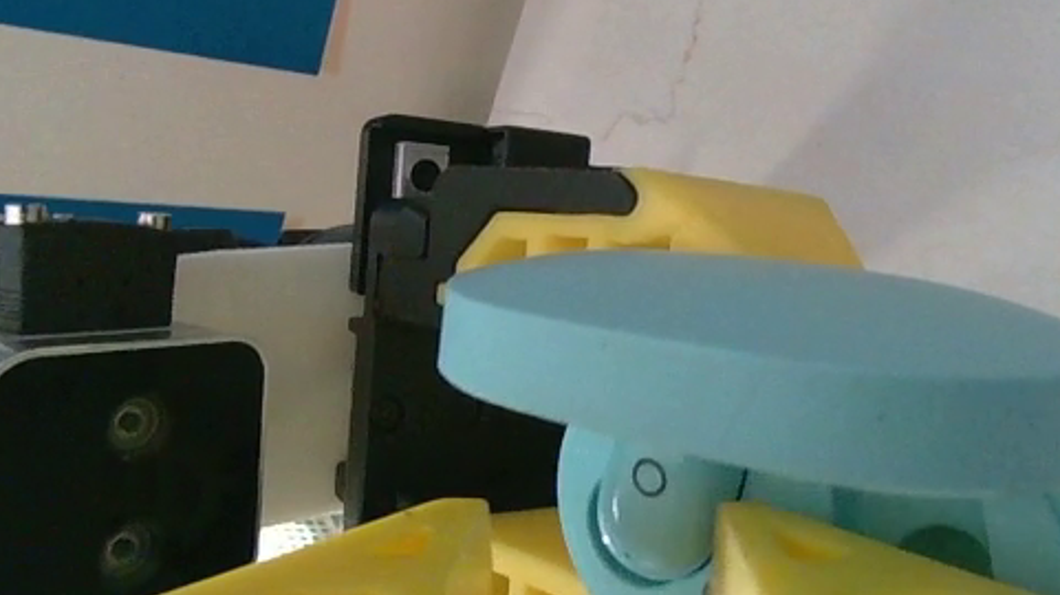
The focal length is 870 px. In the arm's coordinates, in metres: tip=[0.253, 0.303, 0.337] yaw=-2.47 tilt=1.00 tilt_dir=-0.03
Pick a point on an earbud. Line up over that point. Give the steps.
Earbud: pixel (649, 516)
Spot straight below the gripper: (613, 536)
Gap right in the picture ~ 0.005 m
Gap up in the picture ~ 0.003 m
Picture right, in the arm's axes = (cos(yaw), sin(yaw)) = (cos(-2.47), sin(-2.47)) = (-0.783, -0.622)
Picture up, in the arm's axes = (-sin(yaw), cos(yaw)) = (0.622, -0.783)
Move = gap right * picture right + gap up * picture up = 0.005 * (-0.783, -0.622) + 0.003 * (0.622, -0.783) = (-0.002, -0.005) m
Target = tip + move = (0.253, 0.303) + (-0.002, -0.005) = (0.251, 0.298) m
Length of the move = sqrt((-0.002)**2 + (-0.005)**2) = 0.005 m
Lined up before moving (within 0.02 m)? 0.005 < 0.02, so yes
